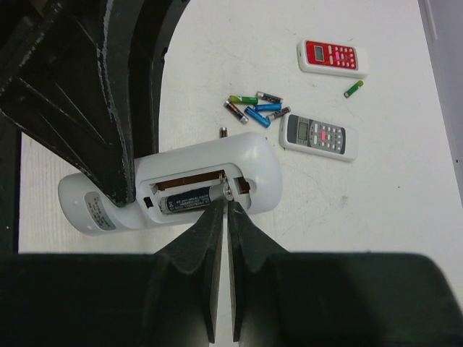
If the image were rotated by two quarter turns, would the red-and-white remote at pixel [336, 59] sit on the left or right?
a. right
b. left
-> b. left
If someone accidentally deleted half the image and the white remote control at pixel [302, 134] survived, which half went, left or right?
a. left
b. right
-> a. left
